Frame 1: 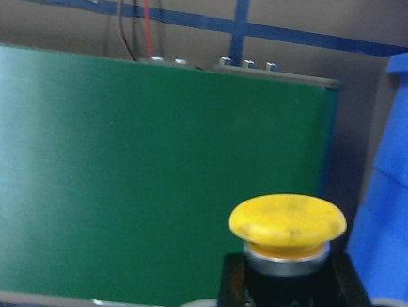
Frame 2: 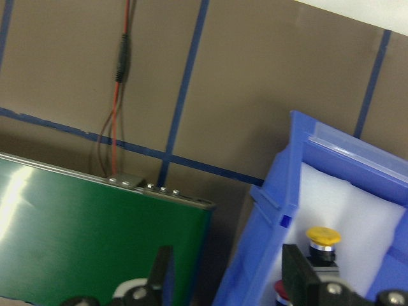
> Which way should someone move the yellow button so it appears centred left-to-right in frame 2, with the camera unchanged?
left
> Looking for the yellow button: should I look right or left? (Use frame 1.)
right
